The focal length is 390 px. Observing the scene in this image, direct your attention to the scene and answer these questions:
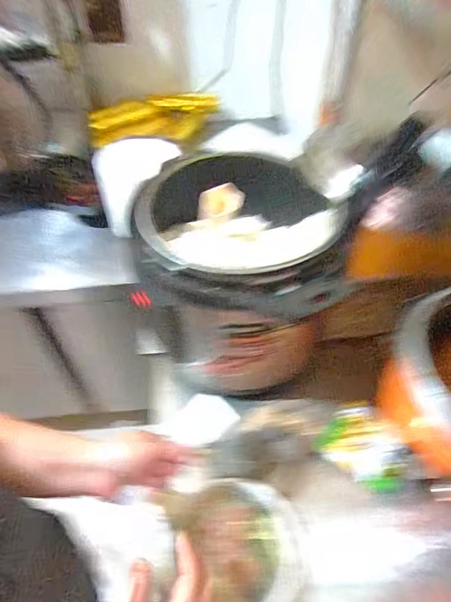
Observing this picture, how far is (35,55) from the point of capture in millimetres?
895

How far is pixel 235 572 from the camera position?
49.0cm

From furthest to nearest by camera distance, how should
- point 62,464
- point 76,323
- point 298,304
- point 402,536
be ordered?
1. point 76,323
2. point 402,536
3. point 298,304
4. point 62,464

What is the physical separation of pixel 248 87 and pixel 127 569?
63.21 inches

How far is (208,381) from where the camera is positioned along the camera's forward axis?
657 mm

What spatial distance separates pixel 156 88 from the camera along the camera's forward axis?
4.017 ft

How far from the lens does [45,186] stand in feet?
3.259

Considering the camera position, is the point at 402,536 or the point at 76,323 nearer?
the point at 402,536

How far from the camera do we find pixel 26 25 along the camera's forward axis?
2.952 feet

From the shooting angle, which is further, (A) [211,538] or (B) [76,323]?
(B) [76,323]

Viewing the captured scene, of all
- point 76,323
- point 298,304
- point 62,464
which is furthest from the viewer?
point 76,323

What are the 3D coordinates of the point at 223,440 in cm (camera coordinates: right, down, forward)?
(-0.2, 22.3, 62.8)

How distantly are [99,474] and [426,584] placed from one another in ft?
1.538

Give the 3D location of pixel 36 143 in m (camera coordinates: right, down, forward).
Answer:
(-0.500, -0.417, 1.039)

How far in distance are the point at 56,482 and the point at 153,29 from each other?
3.698 ft

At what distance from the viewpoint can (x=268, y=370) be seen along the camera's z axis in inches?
24.45

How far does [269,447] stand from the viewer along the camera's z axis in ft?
1.988

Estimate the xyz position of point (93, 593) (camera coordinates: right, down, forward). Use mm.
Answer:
(-128, 283, 381)

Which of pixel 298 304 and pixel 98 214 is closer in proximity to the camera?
pixel 298 304

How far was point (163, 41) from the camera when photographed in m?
1.112

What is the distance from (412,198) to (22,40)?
3.084ft

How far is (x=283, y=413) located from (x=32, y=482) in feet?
1.210

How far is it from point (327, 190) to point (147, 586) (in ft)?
1.771
